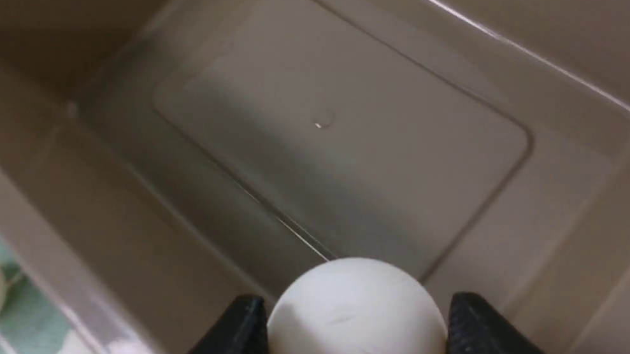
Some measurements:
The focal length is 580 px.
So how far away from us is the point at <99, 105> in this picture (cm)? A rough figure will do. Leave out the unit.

32

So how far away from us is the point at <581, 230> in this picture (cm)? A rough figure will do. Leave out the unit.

24

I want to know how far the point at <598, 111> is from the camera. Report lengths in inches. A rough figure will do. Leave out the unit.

10

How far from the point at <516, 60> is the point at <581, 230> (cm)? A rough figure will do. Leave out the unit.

9

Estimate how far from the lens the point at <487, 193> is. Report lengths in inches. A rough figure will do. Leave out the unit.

10

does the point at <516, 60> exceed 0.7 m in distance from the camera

Nope

